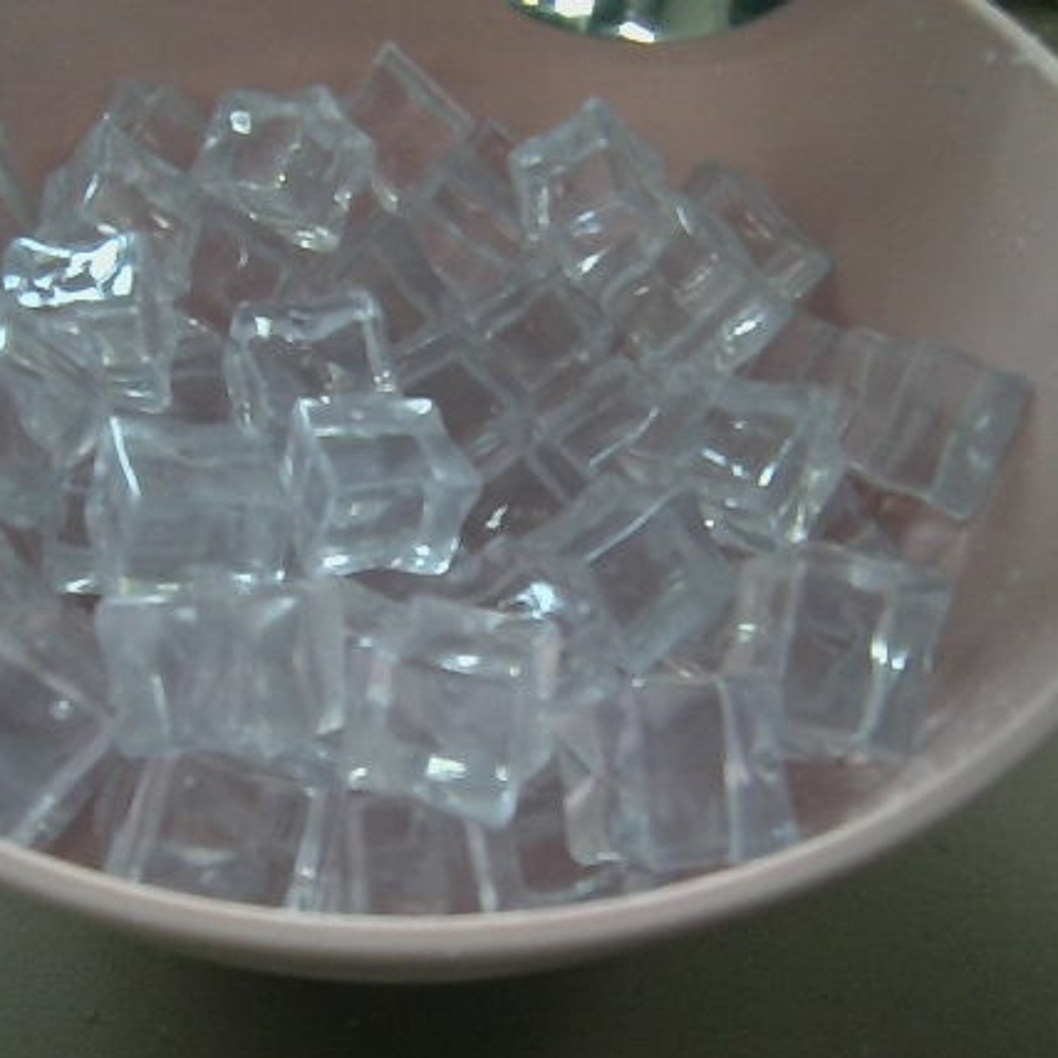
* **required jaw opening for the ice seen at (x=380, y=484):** 29 millimetres
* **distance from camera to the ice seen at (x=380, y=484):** 170 millimetres
